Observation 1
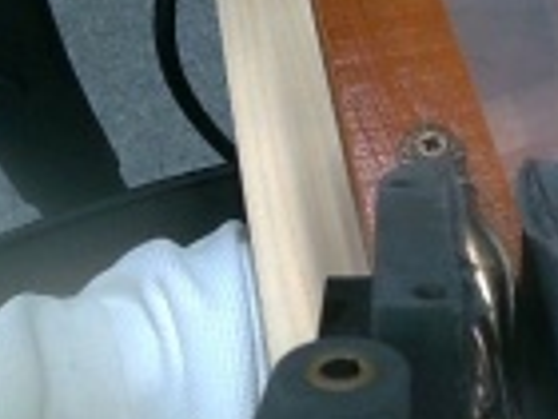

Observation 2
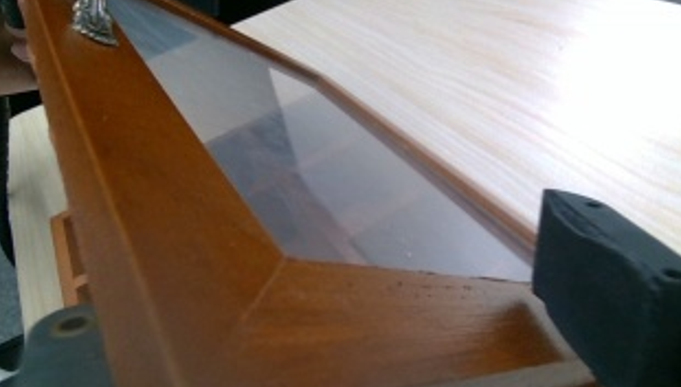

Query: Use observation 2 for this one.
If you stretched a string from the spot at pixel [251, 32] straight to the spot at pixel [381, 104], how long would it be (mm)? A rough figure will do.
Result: Straight line: 244 millimeters.
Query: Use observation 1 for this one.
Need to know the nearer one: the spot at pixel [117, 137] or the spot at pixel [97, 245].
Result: Going with the spot at pixel [97, 245].
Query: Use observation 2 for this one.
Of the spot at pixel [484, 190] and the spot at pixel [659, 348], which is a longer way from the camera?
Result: Probably the spot at pixel [484, 190].
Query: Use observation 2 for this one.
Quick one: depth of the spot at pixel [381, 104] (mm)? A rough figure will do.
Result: About 411 millimeters from the camera.
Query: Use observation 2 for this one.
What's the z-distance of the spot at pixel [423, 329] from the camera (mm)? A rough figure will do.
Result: 71 millimeters, roughly.
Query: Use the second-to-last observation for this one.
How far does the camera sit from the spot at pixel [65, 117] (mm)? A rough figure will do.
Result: Roughly 505 millimeters.
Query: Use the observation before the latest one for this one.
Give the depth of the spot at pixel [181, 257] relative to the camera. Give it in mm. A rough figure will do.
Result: About 388 millimeters.
